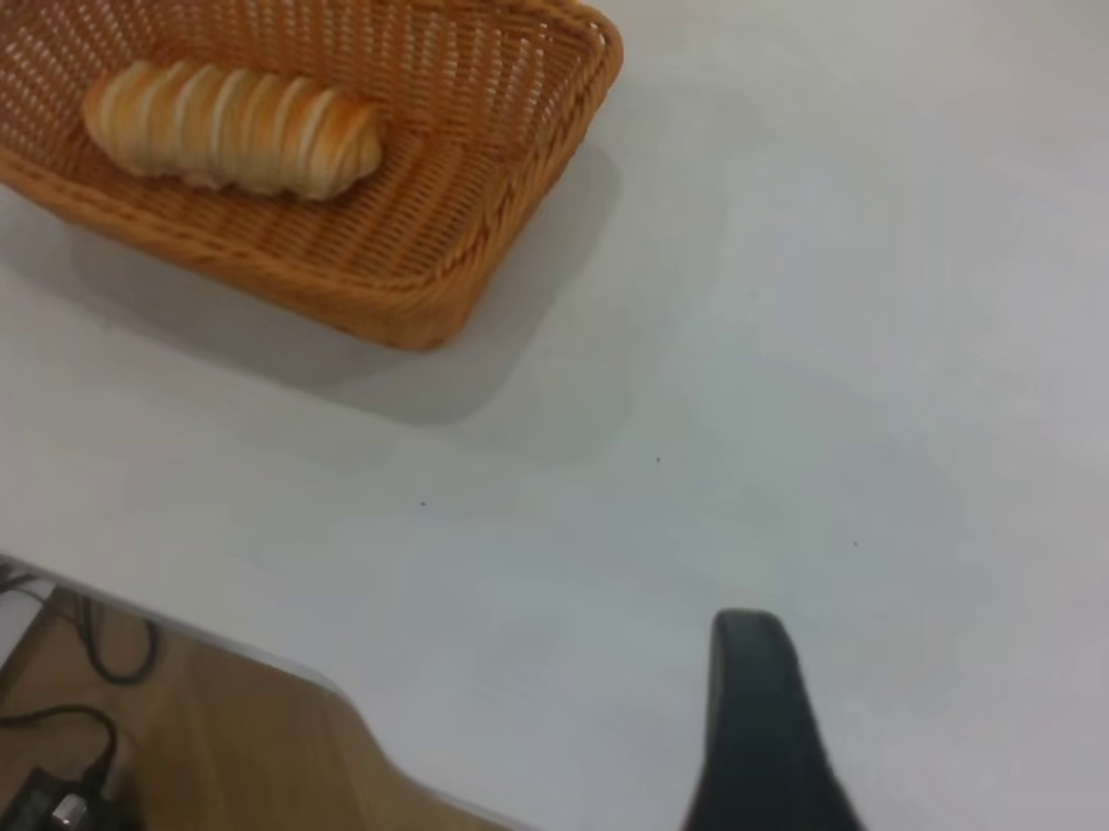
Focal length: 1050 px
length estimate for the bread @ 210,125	14.3 cm
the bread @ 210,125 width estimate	5.8 cm
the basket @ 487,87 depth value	54.7 cm
